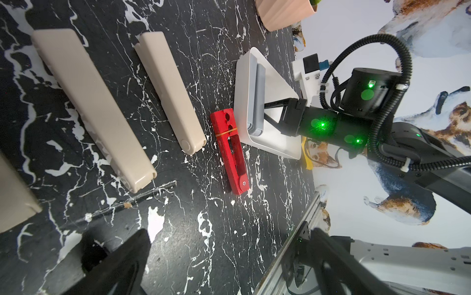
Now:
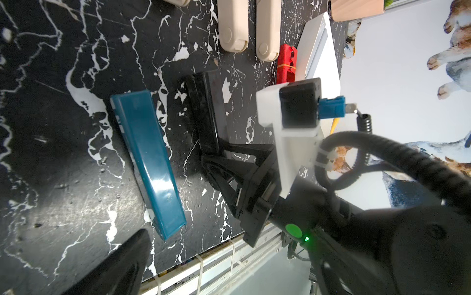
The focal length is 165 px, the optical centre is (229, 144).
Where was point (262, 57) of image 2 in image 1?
[189, 152]
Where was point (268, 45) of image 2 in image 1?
[188, 141]
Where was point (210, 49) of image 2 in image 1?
[114, 200]
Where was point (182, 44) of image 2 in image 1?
[66, 234]
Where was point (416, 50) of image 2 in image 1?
[363, 27]
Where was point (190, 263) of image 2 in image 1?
out of view
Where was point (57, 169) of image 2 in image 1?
out of view
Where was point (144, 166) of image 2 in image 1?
out of view
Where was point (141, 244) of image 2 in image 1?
on the gripper
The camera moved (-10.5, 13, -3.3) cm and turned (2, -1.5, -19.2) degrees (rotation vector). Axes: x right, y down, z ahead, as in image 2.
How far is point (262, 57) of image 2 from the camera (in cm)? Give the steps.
Same point in image 1: (189, 152)
Lens distortion: small, but non-square pixels can throw off triangulation
Depth by eye ≈ 26.2 cm
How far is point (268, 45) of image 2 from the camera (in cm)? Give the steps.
Same point in image 1: (188, 141)
Lens distortion: small, but non-square pixels can throw off triangulation
Depth by eye ≈ 25.2 cm
